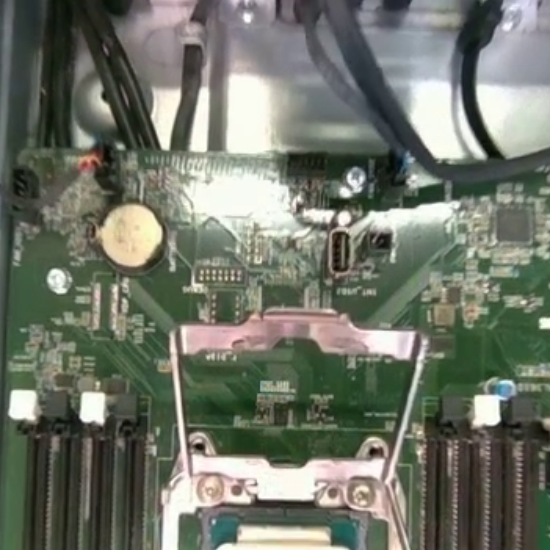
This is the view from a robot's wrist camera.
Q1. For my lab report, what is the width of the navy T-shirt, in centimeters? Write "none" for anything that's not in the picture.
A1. none

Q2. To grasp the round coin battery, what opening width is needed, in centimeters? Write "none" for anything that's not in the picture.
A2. 2.3

